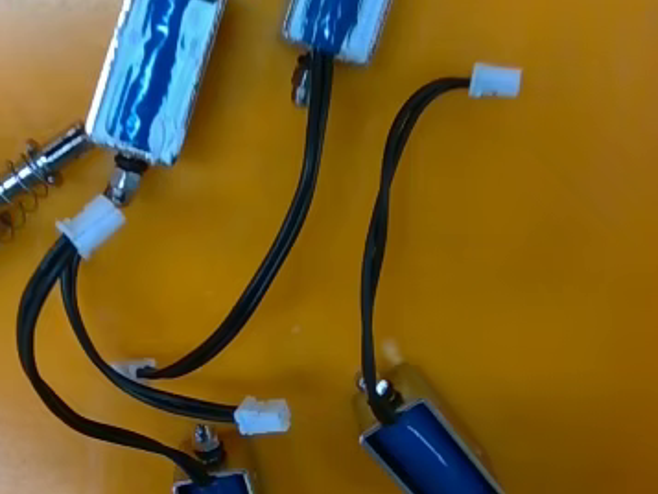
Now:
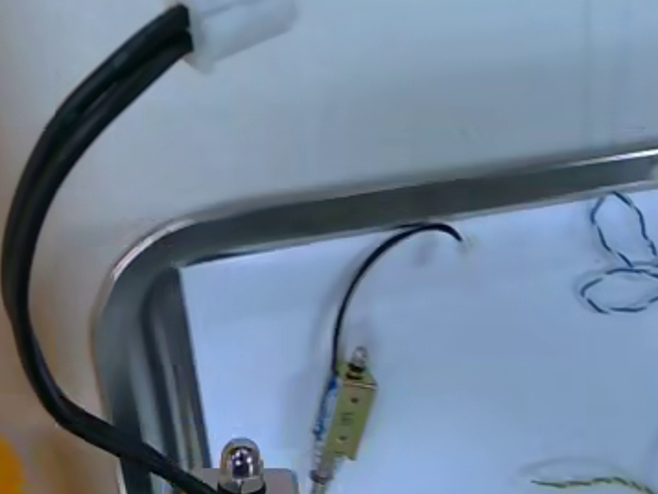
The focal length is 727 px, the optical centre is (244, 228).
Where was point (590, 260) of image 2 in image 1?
out of view
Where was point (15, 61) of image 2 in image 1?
out of view
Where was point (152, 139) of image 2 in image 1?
out of view
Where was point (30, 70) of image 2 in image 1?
out of view
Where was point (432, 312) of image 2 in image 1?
out of view
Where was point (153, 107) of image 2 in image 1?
out of view
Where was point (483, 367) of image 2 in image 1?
out of view
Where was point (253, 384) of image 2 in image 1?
out of view
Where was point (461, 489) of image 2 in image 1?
out of view
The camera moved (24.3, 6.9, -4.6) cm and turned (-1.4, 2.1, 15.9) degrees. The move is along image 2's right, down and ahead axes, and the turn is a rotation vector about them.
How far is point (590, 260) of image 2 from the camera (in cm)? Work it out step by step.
Match in image 1: out of view, so can't triangulate
Depth ≈ 26.0 cm
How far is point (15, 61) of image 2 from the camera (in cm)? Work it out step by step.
Match in image 1: out of view, so can't triangulate
Depth ≈ 21.8 cm
